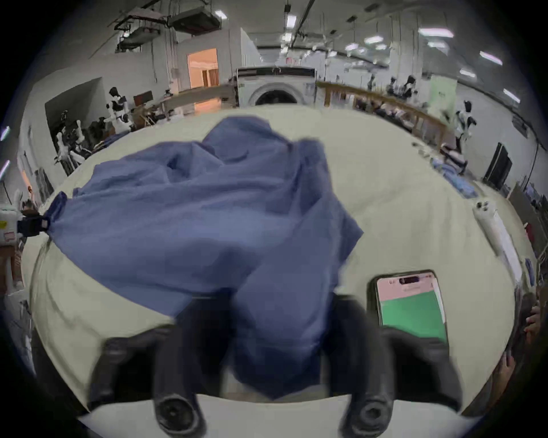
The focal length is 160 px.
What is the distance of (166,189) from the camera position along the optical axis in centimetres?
23.7

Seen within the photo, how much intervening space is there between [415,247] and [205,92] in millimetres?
1610

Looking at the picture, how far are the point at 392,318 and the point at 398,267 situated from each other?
2.03 inches

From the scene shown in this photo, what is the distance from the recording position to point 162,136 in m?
0.420

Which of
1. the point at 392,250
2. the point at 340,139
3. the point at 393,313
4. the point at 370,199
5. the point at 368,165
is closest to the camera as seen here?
the point at 393,313

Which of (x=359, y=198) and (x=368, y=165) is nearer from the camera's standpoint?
(x=359, y=198)

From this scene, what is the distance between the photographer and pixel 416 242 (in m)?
0.133

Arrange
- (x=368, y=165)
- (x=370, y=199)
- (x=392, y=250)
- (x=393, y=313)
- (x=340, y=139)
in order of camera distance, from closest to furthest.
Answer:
(x=393, y=313), (x=392, y=250), (x=370, y=199), (x=368, y=165), (x=340, y=139)

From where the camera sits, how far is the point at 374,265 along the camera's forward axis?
12.2 cm

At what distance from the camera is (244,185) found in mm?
249

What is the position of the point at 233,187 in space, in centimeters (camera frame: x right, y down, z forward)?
(-6.4, -5.0, 24.7)

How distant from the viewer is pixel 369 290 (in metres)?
0.108

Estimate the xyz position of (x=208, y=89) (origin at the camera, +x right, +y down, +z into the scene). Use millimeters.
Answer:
(-550, -1095, 1009)

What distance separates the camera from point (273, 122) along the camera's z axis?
38.4cm

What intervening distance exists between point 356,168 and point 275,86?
3.843 feet

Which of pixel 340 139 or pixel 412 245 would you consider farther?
pixel 340 139

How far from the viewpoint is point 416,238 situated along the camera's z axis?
0.447 feet

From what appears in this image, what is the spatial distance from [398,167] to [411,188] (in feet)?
0.212

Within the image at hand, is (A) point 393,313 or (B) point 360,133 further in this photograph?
(B) point 360,133

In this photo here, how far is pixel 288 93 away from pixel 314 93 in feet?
0.666

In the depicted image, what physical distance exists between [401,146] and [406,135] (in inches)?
8.03

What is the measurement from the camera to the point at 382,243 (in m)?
0.136

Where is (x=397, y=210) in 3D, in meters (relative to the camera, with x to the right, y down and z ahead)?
(0.154, -0.011, 0.164)
